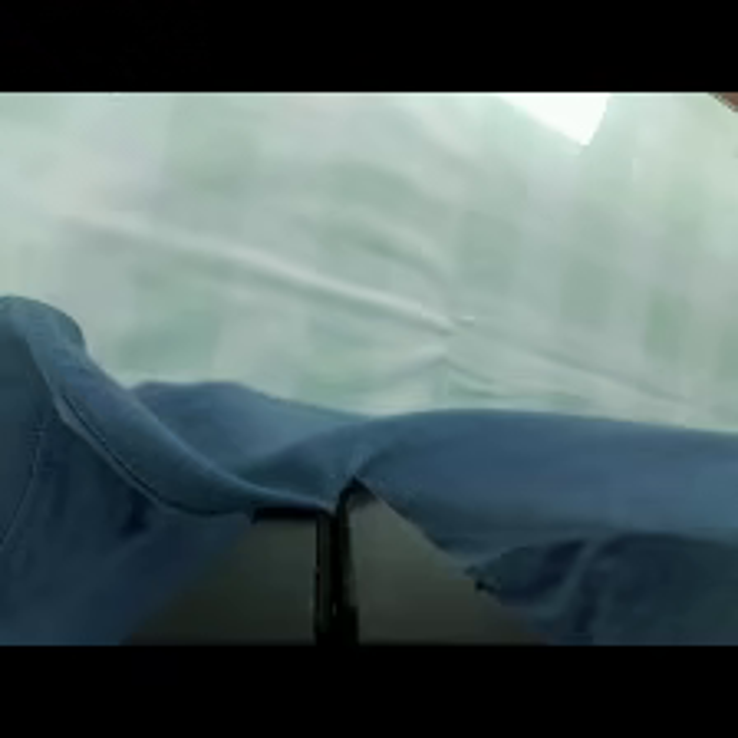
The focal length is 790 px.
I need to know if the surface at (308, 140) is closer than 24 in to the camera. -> Yep.
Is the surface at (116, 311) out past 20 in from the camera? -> Nope.
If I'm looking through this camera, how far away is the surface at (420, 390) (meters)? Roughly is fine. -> About 0.39 m.
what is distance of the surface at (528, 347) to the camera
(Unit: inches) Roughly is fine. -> About 17 in.
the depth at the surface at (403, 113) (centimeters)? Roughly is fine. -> About 39 cm.
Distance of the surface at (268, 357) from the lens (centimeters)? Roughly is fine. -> About 35 cm.
